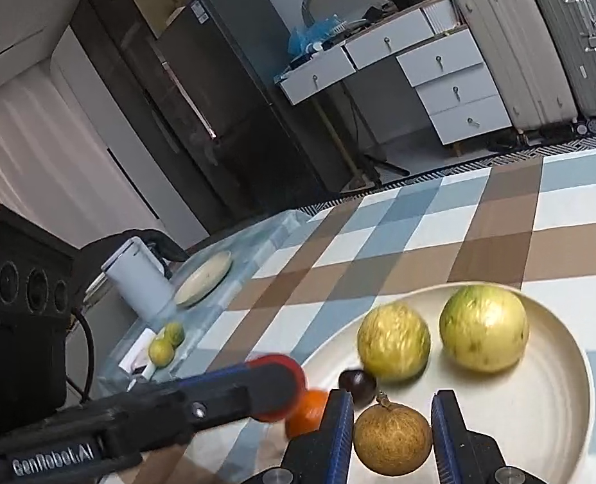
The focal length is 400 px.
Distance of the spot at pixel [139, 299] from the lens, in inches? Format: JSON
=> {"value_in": 44.2}
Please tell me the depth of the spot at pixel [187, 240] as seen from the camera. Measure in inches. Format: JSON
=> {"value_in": 134.0}
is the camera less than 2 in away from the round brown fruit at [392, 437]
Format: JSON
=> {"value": false}
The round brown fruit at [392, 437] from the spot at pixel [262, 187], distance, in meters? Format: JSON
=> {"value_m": 2.409}
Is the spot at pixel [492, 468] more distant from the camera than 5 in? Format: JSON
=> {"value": false}
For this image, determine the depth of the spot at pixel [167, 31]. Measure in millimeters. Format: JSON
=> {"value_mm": 2040}
